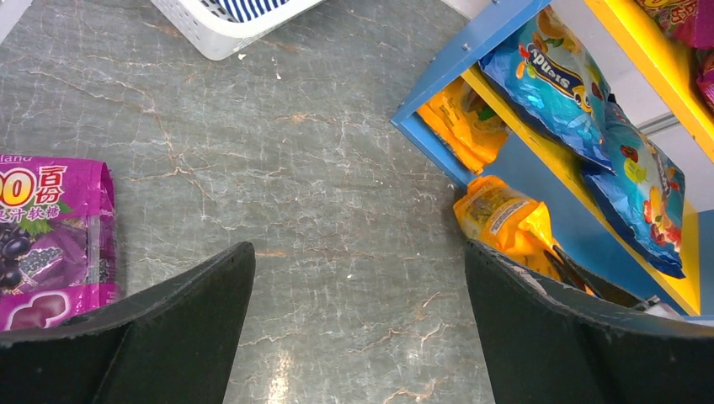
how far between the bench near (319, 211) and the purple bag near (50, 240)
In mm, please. Just about 241mm.
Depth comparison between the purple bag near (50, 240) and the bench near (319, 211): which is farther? The farther one is the bench.
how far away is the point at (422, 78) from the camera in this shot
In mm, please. Roughly 545mm.
